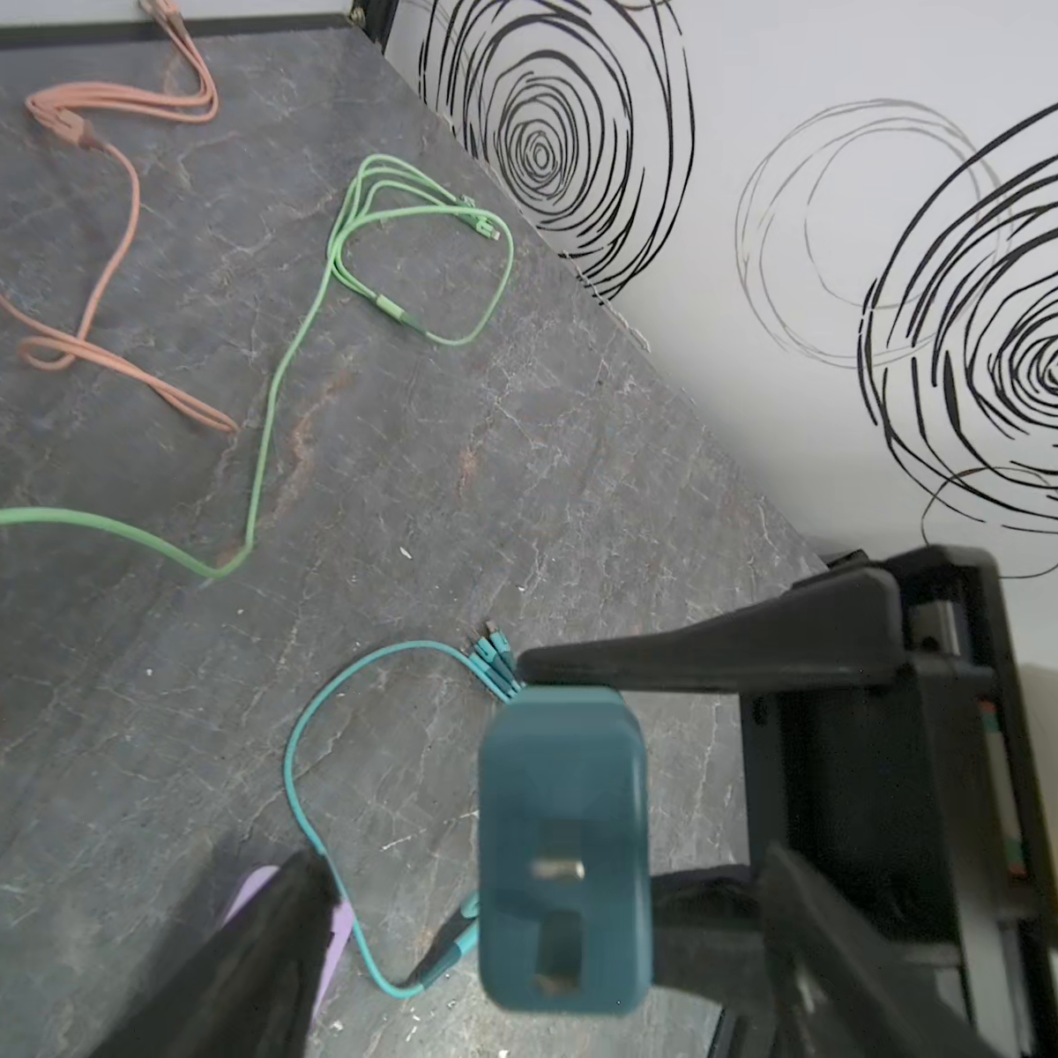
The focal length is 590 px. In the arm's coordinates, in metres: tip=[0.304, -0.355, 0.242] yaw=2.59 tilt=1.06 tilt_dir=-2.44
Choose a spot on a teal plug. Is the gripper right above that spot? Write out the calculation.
Teal plug: at (562, 852)
Going straight down, the gripper lands at: (542, 880)
Offset right in the picture ~ -0.001 m
Offset up in the picture ~ 0.004 m
Picture right, in the arm's axes = (cos(yaw), sin(yaw)) = (cos(2.59), sin(2.59)) = (-0.852, 0.524)
Picture up, in the arm's axes = (-sin(yaw), cos(yaw)) = (-0.524, -0.852)
Move = offset right * picture right + offset up * picture up = -0.001 * (-0.852, 0.524) + 0.004 * (-0.524, -0.852) = (-0.001, -0.004) m
Target = tip + move = (0.304, -0.355) + (-0.001, -0.004) = (0.303, -0.359) m
Distance to move = sqrt((-0.001)**2 + (-0.004)**2) = 0.004 m
Lined up (within 0.02 m)? 0.004 < 0.02, so yes
